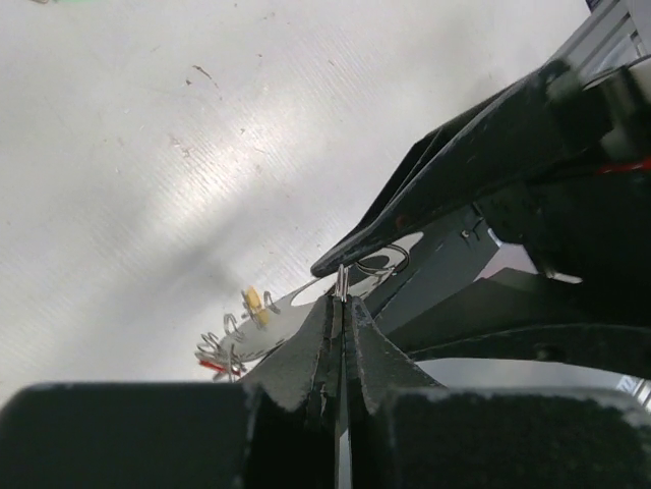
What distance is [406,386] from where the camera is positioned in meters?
0.074

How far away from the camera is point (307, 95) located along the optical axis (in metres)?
0.431

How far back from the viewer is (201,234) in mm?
395

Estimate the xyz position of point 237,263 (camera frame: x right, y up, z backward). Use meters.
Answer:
(-0.079, -0.017, -0.406)

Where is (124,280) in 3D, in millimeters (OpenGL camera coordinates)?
(-165, -30, -372)

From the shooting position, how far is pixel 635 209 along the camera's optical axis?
11.3cm

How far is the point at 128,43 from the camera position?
37.2 cm

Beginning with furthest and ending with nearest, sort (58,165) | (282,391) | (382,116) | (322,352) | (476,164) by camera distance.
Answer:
(382,116)
(58,165)
(476,164)
(322,352)
(282,391)

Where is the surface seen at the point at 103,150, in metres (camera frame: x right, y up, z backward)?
(-0.179, 0.076, -0.366)

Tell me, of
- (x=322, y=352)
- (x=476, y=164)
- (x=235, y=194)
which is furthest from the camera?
(x=235, y=194)

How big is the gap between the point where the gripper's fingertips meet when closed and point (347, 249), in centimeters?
2.7

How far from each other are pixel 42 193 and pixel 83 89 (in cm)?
8.9

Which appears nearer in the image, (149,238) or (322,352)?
(322,352)

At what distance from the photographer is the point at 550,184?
0.140 metres

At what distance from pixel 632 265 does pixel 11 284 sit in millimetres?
395

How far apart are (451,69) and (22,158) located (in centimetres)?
42.1

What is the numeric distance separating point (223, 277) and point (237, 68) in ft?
0.621

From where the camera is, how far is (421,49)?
1.563 ft

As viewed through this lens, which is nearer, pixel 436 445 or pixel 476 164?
pixel 436 445

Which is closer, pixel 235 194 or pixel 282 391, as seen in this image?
pixel 282 391

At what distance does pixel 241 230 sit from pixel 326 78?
17.2 cm

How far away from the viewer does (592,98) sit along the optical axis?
10.6 cm

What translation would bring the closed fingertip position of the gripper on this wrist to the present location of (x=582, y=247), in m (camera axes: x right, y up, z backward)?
(0.079, 0.019, 0.008)

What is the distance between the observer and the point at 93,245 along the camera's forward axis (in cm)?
36.4

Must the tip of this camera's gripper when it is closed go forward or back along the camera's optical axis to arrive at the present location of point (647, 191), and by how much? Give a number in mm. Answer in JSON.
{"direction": "back", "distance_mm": 43}

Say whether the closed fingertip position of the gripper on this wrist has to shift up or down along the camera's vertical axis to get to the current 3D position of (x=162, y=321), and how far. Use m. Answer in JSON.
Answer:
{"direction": "down", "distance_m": 0.046}

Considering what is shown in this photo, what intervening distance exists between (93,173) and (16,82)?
8.3 cm
